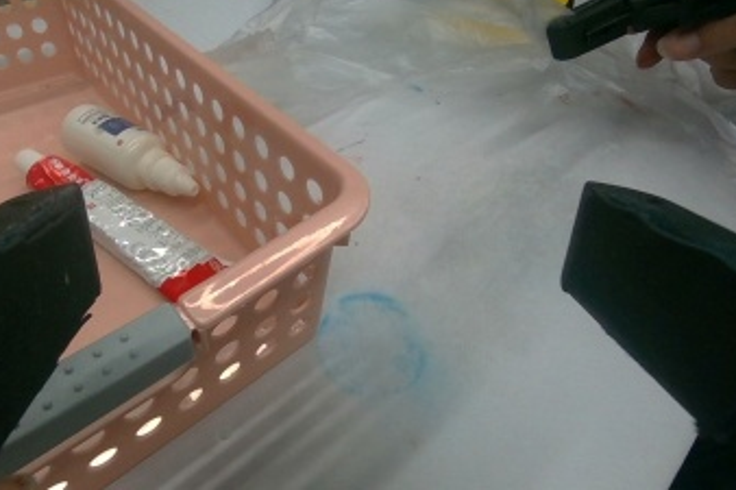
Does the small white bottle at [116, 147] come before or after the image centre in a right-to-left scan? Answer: After.
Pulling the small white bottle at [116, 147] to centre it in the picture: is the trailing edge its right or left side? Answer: Left.
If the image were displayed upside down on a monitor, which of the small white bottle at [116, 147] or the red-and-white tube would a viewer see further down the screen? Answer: The small white bottle.
